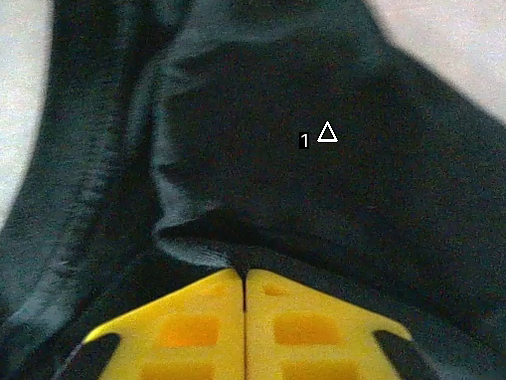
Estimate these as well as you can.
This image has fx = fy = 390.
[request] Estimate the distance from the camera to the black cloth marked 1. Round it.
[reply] 13 cm
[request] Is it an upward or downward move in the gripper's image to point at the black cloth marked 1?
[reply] up
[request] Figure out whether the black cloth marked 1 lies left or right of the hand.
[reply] right
